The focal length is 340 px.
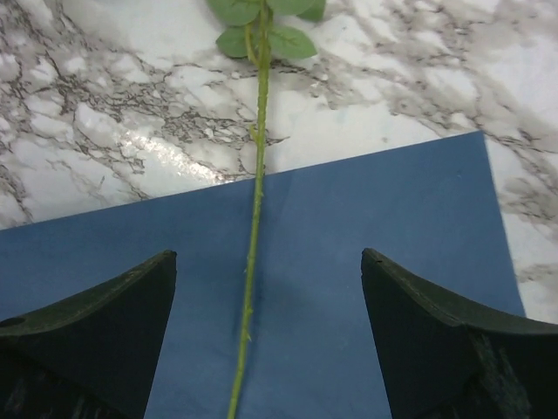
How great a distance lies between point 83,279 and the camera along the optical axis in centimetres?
23.8

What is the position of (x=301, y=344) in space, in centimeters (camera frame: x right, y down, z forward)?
(1.5, 9.7, 25.0)

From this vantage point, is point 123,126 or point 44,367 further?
point 123,126

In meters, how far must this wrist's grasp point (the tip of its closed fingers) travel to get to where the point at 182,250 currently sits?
0.120

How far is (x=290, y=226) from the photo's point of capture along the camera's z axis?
251 millimetres

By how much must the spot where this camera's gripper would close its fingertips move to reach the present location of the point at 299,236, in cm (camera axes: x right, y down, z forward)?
(1.9, -0.1, 10.2)

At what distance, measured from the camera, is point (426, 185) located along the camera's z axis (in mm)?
254

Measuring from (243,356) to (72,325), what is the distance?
184 mm

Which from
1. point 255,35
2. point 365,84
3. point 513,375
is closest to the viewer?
point 513,375

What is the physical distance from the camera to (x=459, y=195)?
254 mm

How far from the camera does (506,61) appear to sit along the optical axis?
257mm

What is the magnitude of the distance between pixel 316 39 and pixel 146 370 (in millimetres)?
241

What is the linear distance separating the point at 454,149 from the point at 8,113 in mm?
333

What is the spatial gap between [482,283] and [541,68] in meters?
0.169

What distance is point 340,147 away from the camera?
254mm

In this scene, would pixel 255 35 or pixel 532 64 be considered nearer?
pixel 255 35

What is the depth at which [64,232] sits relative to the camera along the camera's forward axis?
0.753 ft

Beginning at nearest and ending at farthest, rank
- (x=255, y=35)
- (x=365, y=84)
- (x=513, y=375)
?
1. (x=513, y=375)
2. (x=255, y=35)
3. (x=365, y=84)

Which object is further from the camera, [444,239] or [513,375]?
[444,239]

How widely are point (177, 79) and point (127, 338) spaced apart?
20.6 cm

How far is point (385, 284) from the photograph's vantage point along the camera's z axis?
113 millimetres

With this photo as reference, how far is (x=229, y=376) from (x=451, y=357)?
0.213 m

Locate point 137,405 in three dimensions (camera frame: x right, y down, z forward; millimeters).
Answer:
(-46, 61, 107)

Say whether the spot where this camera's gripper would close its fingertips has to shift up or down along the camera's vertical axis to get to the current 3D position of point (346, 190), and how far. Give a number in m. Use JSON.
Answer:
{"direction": "up", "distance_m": 0.035}

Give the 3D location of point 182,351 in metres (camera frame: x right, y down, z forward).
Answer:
(-0.072, 0.102, 0.248)

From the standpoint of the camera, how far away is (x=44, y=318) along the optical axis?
7.7cm

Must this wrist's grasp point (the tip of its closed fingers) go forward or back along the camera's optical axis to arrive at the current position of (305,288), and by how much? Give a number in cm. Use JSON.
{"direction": "forward", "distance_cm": 10.2}
